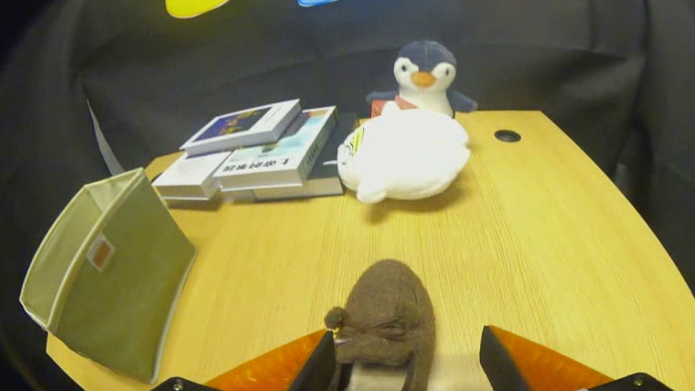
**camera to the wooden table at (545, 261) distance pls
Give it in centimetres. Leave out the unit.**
27.6

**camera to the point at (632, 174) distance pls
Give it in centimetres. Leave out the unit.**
49.2

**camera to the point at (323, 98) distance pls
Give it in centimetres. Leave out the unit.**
78.4

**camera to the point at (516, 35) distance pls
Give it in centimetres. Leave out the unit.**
54.5

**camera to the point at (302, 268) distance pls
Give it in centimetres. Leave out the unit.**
37.5

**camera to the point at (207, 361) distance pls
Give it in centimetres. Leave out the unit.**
28.3

